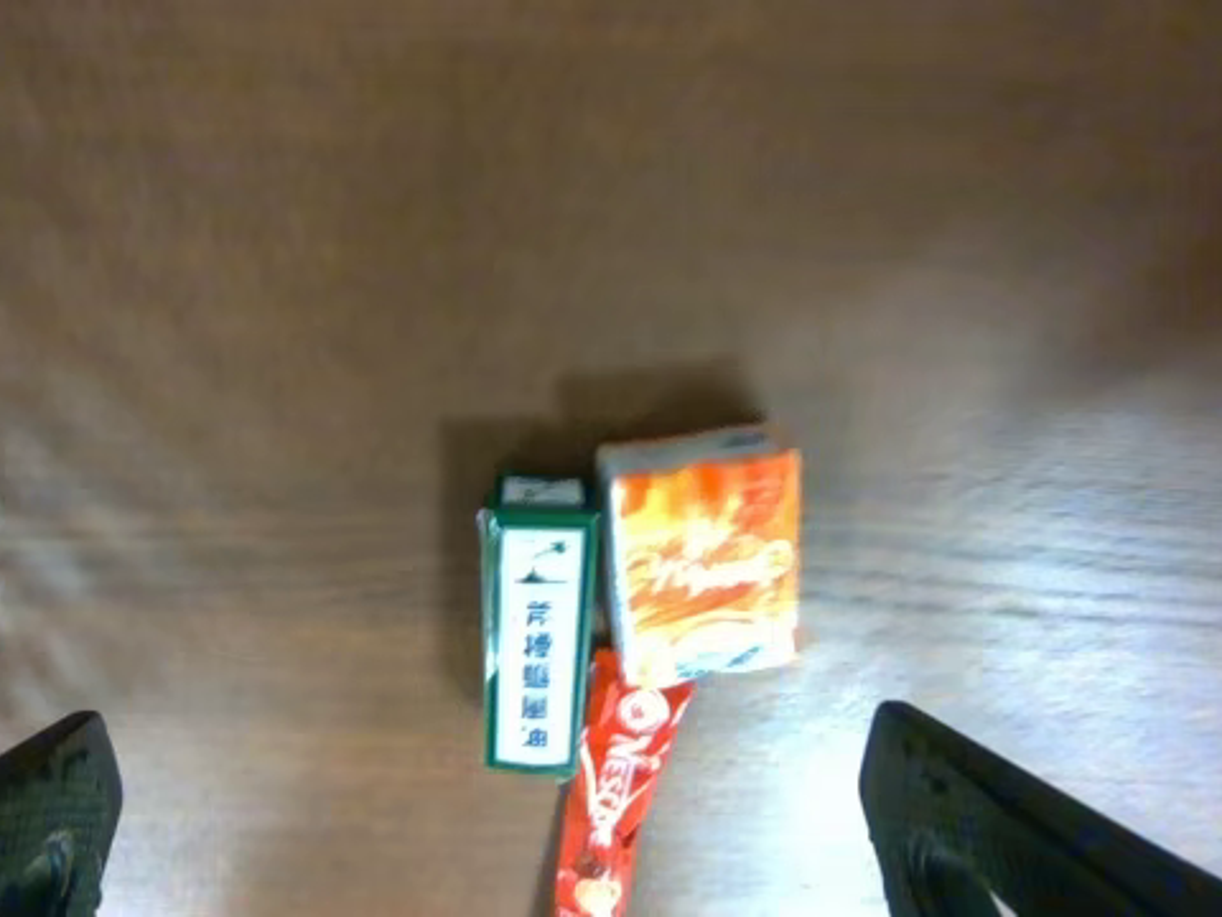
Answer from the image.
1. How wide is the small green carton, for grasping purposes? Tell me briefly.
Looks like 0.031 m.
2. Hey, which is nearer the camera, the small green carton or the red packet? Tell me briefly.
The small green carton is closer.
